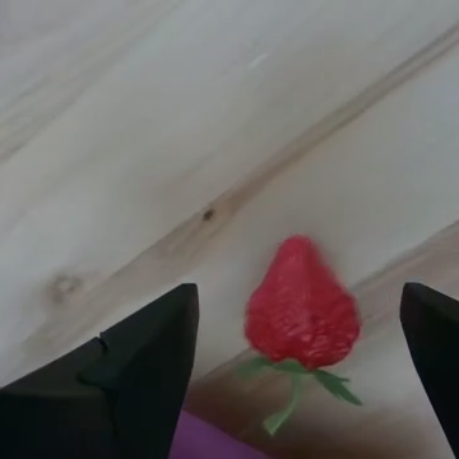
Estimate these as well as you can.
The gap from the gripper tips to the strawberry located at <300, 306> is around 0.005 m.
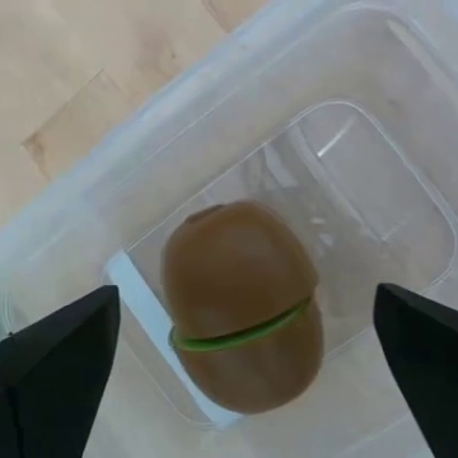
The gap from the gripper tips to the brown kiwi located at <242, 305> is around 0.003 m.
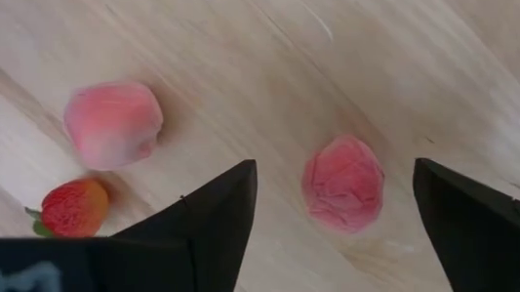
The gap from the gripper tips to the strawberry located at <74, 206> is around 0.104 m.
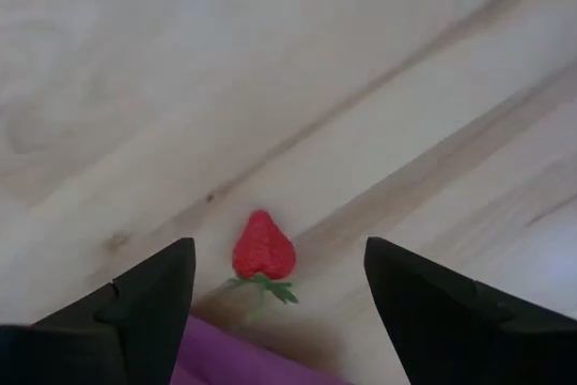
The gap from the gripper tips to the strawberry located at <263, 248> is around 0.055 m.
